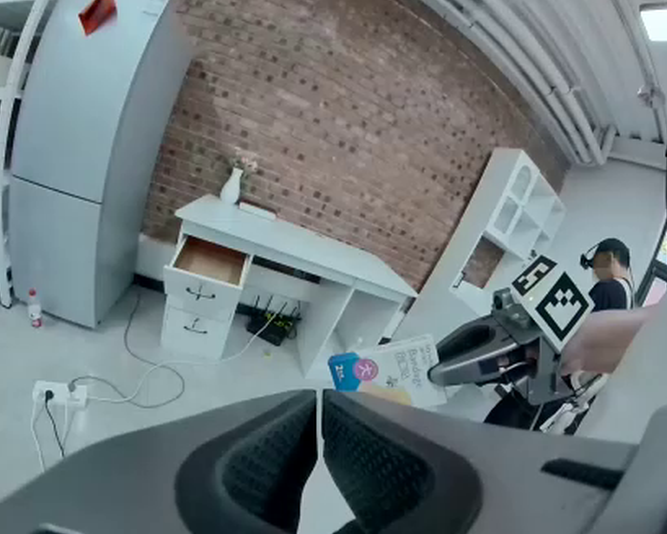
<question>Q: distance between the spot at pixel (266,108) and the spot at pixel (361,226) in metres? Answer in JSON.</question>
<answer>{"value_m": 1.09}</answer>
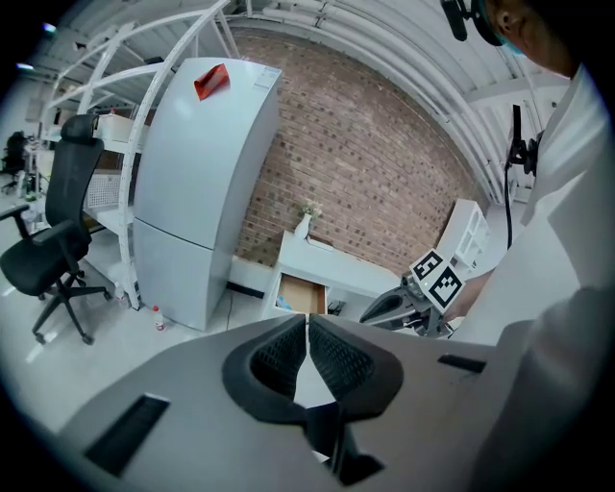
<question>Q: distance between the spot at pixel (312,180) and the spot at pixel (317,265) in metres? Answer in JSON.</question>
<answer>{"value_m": 0.79}</answer>
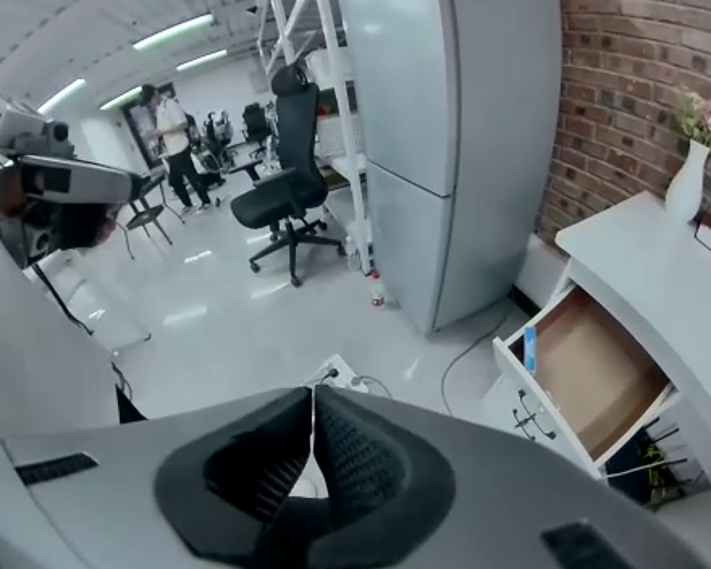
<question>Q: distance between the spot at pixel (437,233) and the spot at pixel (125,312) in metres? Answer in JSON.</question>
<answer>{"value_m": 1.84}</answer>
